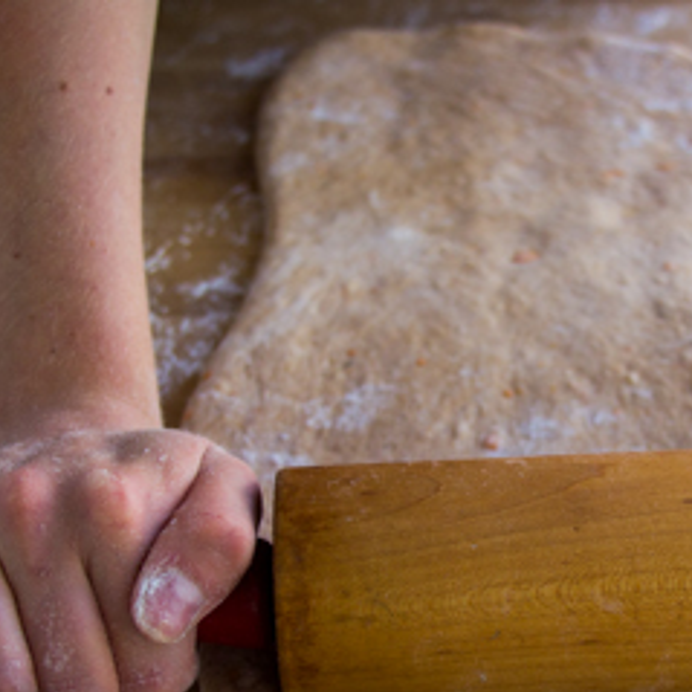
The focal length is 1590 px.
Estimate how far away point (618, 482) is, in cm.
51.7
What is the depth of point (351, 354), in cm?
65.6
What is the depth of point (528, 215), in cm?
72.6
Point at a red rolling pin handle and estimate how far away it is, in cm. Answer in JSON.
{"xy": [244, 609], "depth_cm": 50.5}
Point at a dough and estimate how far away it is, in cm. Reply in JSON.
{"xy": [580, 340], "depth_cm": 65.8}
